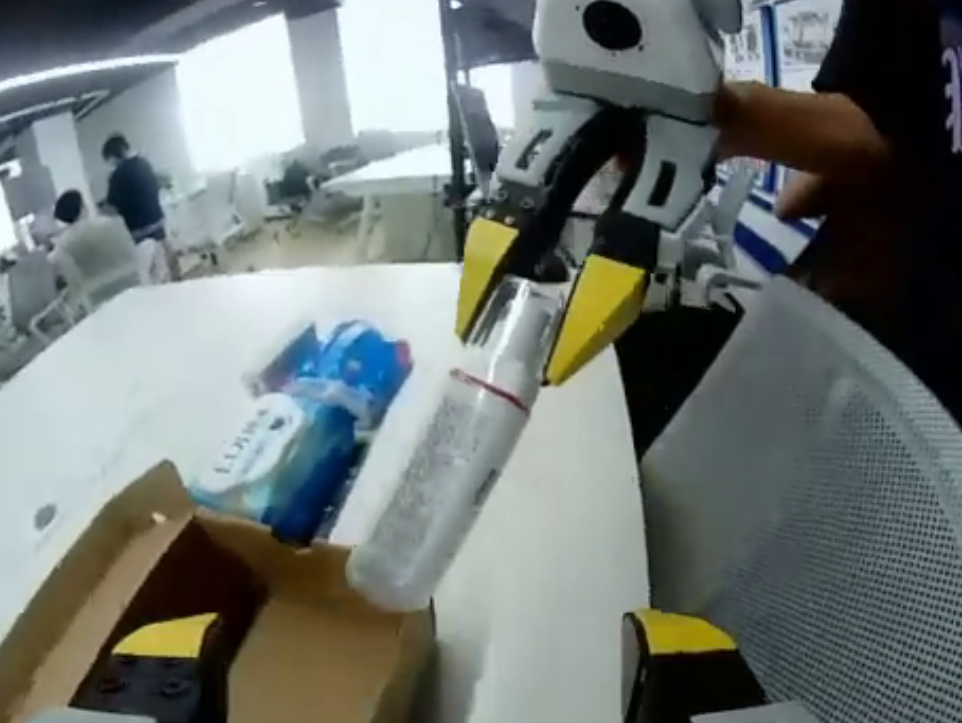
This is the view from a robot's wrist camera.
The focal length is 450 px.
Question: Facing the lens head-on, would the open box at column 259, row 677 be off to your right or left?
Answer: Right

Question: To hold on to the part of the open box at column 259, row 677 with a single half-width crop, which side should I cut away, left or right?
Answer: Right

